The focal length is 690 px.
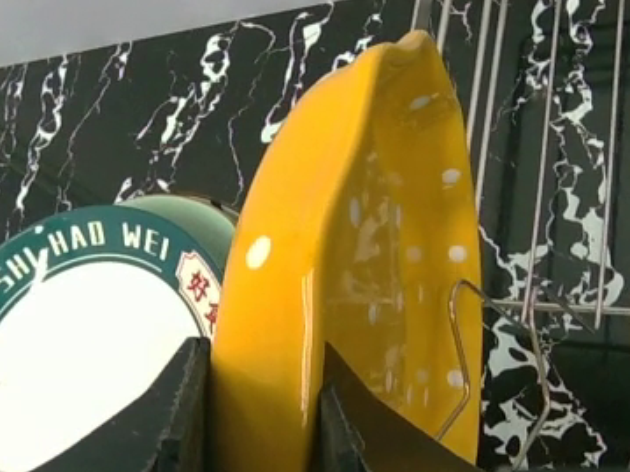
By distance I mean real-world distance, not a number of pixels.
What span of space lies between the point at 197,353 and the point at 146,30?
46.0cm

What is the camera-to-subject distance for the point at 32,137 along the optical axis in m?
0.555

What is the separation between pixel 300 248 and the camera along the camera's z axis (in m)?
0.120

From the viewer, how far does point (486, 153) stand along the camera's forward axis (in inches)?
15.06

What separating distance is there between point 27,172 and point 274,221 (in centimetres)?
47.3

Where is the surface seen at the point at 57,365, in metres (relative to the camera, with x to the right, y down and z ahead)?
(-0.133, 0.067, 0.342)

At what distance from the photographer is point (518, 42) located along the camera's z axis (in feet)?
1.324

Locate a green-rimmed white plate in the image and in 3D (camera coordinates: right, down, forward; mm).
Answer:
(76, 348), at (-122, 58, 342)

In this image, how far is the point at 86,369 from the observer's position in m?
0.336

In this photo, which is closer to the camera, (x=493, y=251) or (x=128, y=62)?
(x=493, y=251)

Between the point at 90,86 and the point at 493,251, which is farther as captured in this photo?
the point at 90,86

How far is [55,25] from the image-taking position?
1.797 feet

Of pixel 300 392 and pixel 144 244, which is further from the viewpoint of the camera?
pixel 144 244

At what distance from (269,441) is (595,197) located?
282 mm

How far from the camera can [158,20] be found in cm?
52.5

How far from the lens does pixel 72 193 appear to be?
1.658ft

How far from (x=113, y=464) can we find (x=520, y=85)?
359mm

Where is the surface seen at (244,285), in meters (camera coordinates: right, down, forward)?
(-0.012, 0.009, 0.120)

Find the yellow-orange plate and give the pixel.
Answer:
[357, 260]
